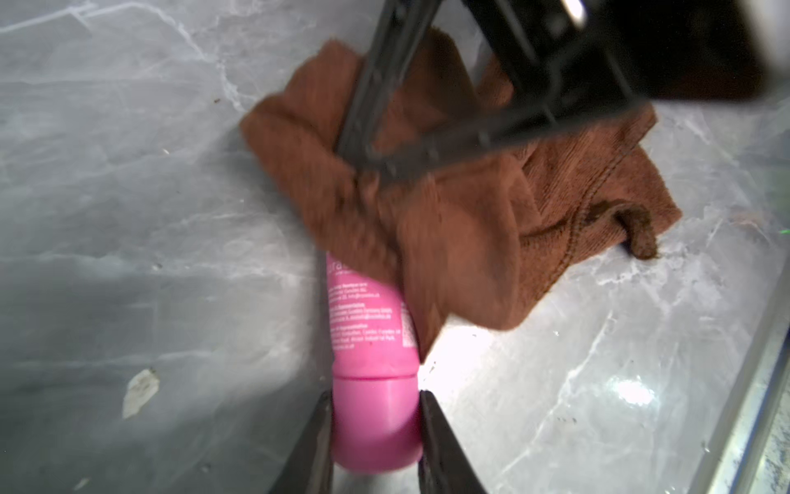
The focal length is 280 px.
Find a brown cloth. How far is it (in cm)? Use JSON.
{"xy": [475, 235], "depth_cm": 11.3}
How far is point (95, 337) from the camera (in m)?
0.089
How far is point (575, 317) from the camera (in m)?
0.137
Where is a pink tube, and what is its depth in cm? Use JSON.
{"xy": [377, 443], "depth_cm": 8.2}
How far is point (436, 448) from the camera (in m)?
0.071
